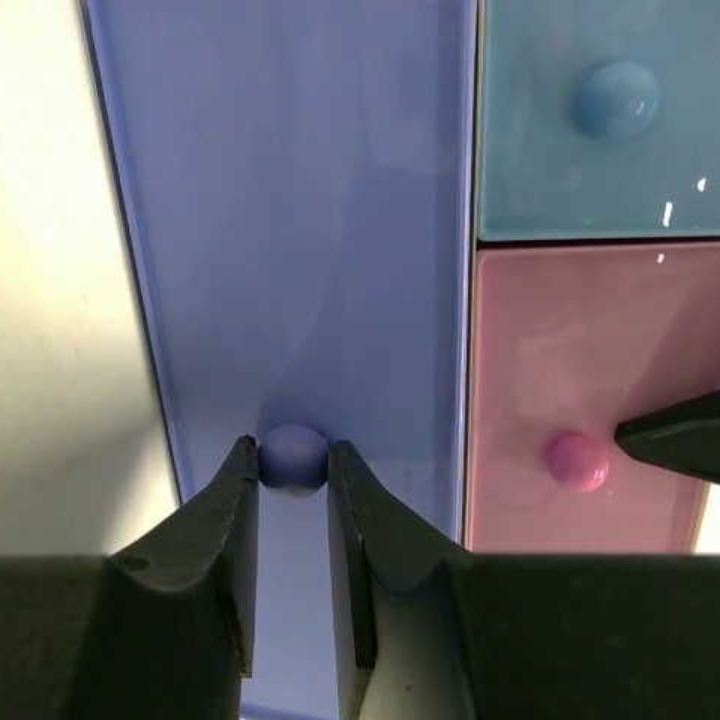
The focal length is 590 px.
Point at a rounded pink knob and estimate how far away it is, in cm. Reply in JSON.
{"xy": [579, 464], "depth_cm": 19.2}
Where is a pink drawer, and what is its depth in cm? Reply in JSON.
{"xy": [596, 336], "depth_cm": 17.9}
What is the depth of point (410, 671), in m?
0.05
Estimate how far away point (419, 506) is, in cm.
15.6
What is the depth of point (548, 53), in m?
0.15
